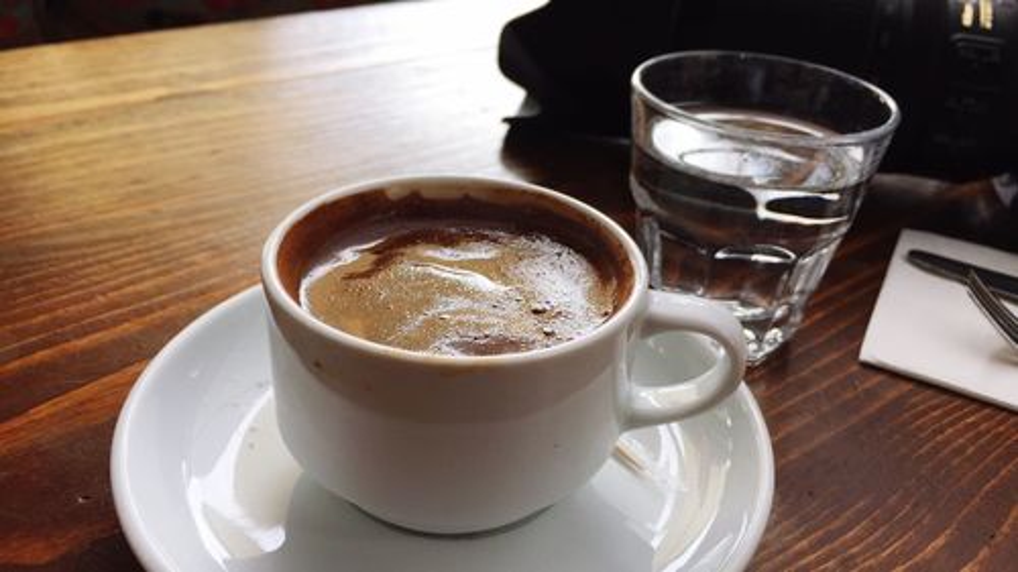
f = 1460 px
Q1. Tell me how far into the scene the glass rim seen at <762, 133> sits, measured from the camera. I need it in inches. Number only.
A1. 16.0

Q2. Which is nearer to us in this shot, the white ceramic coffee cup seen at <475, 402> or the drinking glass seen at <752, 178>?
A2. white ceramic coffee cup

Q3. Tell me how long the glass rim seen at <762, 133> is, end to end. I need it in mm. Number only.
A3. 76

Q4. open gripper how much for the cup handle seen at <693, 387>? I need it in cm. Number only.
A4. 2.6

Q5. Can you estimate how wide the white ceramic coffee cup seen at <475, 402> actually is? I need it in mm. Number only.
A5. 74

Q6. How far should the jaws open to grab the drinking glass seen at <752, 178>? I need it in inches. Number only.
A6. 2.7

